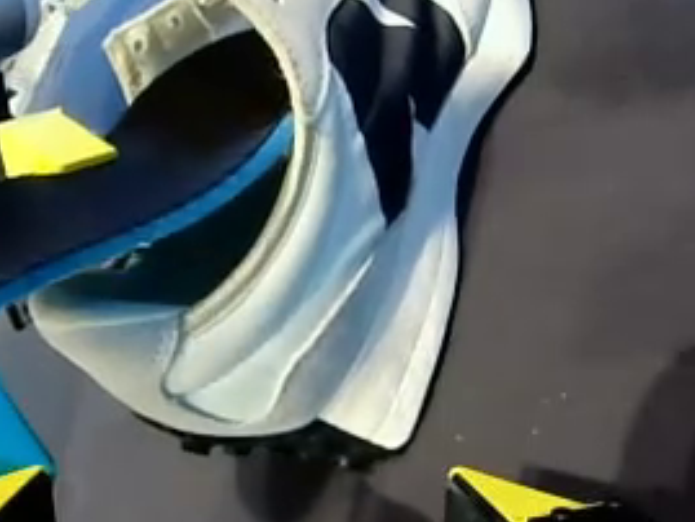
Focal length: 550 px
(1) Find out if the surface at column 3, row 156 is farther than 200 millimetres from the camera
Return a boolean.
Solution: False
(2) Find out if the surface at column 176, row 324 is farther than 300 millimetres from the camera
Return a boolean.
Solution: False
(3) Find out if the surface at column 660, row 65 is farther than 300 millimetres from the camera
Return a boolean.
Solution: False
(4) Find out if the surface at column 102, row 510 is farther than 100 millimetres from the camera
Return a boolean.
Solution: True
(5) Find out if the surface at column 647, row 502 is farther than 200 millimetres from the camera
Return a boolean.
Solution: False
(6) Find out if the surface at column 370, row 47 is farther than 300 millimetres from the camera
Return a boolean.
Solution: False
